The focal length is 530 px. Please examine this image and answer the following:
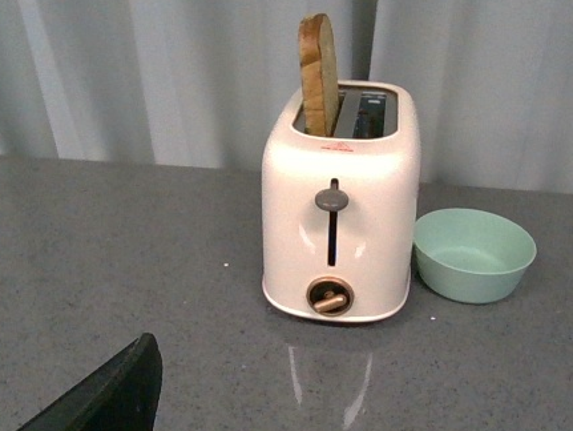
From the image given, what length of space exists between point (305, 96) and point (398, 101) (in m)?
0.11

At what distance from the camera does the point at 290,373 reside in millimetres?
421

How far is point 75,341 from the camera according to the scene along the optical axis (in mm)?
461

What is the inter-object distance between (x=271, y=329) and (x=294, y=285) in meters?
0.05

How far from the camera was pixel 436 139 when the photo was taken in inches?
28.07

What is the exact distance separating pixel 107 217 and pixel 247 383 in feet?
1.09

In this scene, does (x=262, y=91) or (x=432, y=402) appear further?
(x=262, y=91)

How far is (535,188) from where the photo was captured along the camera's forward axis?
721 mm

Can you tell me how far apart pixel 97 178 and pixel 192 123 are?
154 millimetres

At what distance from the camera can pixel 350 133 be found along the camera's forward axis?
1.489 ft

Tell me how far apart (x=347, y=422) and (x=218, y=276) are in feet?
0.72

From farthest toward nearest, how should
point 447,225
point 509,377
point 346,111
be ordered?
point 447,225 → point 346,111 → point 509,377

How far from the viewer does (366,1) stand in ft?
2.05

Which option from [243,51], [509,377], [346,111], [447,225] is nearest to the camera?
[509,377]

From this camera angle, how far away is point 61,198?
2.310 feet

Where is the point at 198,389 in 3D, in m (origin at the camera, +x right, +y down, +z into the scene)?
(-0.068, 0.134, 0.408)

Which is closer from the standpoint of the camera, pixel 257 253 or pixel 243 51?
pixel 257 253

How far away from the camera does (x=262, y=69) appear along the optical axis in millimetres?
694

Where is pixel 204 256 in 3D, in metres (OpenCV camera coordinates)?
(-0.088, 0.044, 0.576)

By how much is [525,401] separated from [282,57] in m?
0.47

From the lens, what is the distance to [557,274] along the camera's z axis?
53.7cm

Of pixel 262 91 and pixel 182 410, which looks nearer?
pixel 182 410

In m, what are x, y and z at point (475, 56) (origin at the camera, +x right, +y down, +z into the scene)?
(0.230, -0.193, 0.641)
